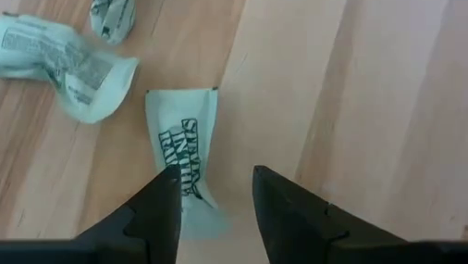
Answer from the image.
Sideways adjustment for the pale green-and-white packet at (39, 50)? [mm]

68 millimeters left.

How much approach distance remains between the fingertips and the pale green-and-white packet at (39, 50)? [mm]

20 millimeters.

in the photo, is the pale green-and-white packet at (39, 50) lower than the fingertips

No.

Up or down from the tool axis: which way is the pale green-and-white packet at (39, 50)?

Up.

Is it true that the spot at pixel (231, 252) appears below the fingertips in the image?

Yes.

